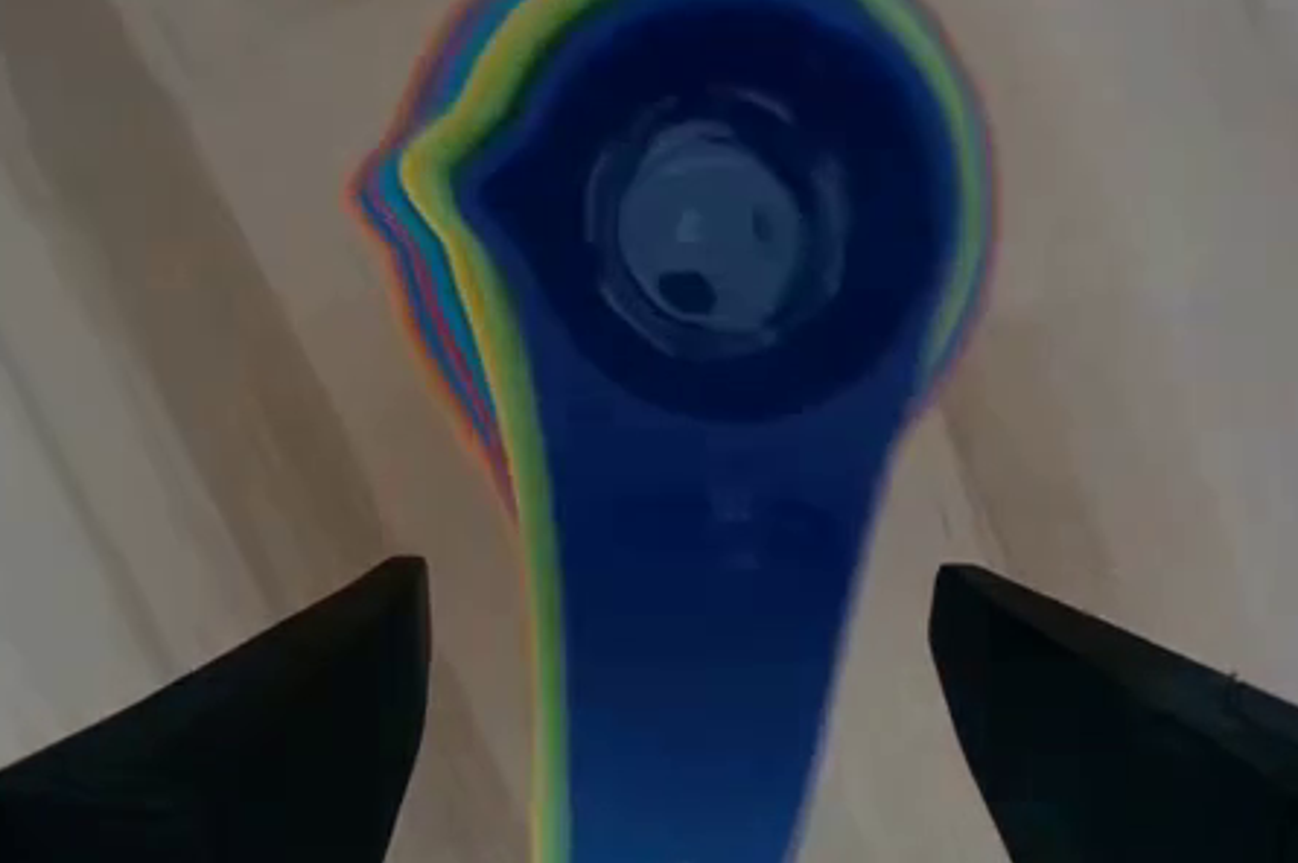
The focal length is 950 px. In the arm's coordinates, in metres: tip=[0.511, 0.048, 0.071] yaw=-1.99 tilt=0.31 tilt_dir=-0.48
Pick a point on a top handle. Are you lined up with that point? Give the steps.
Top handle: at (689, 704)
Going straight down, the gripper lands at: (702, 605)
Gap right in the picture ≈ -0.001 m
Gap up in the picture ≈ -0.012 m
Picture right, in the arm's axes = (cos(yaw), sin(yaw)) = (cos(-1.99), sin(-1.99)) = (-0.407, -0.913)
Picture up, in the arm's axes = (-sin(yaw), cos(yaw)) = (0.913, -0.407)
Move = gap right × picture right + gap up × picture up = -0.001 × (-0.407, -0.913) + (-0.012) × (0.913, -0.407) = (-0.011, 0.006) m
New position = tip + move = (0.511, 0.048) + (-0.011, 0.006) = (0.500, 0.054) m
Distance to move = √((-0.011)² + 0.006²) = 0.013 m
Lined up (within 0.02 m)? 0.013 < 0.02, so yes
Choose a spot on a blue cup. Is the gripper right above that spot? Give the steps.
Blue cup: at (704, 208)
Going straight down, the gripper lands at: (702, 605)
Gap right in the picture ≈ 0.001 m
Gap up in the picture ≈ 0.050 m
Picture right, in the arm's axes = (cos(yaw), sin(yaw)) = (cos(-1.99), sin(-1.99)) = (-0.407, -0.913)
Picture up, in the arm's axes = (-sin(yaw), cos(yaw)) = (0.913, -0.407)
Move = gap right × picture right + gap up × picture up = 0.001 × (-0.407, -0.913) + 0.050 × (0.913, -0.407) = (0.045, -0.021) m
New position = tip + move = (0.511, 0.048) + (0.045, -0.021) = (0.556, 0.027) m
Distance to move = √(0.045² + (-0.021)²) = 0.050 m
Lined up (within 0.02 m)? 0.050 ≥ 0.02, so no
